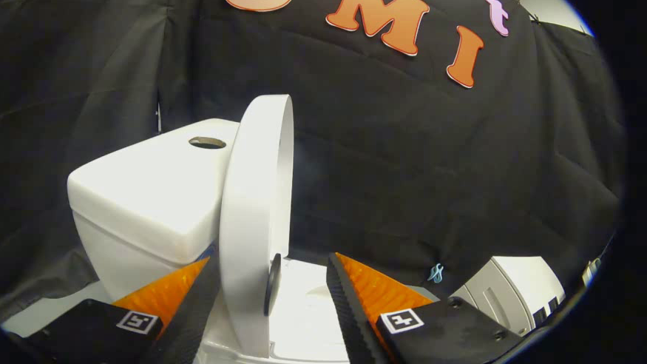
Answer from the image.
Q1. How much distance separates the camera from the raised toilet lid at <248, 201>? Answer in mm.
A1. 166 millimetres

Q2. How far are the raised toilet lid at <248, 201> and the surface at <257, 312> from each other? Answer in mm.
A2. 109 millimetres

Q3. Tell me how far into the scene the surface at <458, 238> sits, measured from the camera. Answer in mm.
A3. 1323 millimetres

